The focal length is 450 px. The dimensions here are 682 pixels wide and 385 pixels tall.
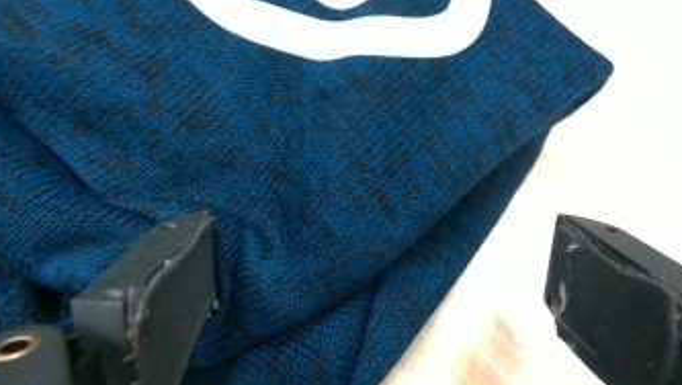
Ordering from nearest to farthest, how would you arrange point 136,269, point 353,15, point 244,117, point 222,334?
point 136,269, point 222,334, point 244,117, point 353,15

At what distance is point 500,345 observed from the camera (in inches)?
4.74

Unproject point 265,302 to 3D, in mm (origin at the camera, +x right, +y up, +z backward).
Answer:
(-16, -23, -94)

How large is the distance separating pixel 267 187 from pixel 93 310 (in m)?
0.055

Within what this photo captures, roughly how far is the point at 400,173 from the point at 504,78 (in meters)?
0.037

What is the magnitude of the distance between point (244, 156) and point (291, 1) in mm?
58

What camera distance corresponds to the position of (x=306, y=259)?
98 millimetres

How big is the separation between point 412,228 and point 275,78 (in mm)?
66

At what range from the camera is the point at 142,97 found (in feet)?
0.383

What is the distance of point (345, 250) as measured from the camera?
3.88 inches

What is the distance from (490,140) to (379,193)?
29 mm

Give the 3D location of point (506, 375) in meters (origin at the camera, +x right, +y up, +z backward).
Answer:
(0.045, -0.049, -0.117)

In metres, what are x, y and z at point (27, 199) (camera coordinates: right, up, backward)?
(-0.069, -0.002, -0.098)

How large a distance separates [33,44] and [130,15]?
28mm

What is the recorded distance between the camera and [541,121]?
0.106 m

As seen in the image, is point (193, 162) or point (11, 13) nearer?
point (193, 162)

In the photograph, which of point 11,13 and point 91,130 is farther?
point 11,13

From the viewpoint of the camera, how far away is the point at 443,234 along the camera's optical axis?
11.4 cm

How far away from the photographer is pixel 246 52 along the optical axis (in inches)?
5.18

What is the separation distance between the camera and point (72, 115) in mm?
114

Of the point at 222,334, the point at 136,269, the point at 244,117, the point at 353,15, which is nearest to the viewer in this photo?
the point at 136,269

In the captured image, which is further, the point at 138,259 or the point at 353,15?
the point at 353,15

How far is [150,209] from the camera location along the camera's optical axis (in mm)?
106
